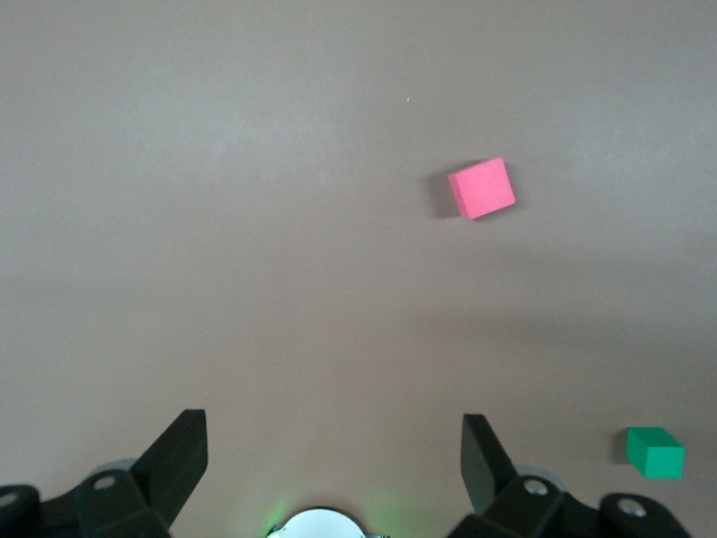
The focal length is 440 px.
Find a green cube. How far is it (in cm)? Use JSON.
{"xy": [655, 452], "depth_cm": 59.9}
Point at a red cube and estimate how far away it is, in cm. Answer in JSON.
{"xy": [482, 186], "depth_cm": 53.4}
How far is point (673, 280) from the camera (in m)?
0.595
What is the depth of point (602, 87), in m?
0.550
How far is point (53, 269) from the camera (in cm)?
64.1
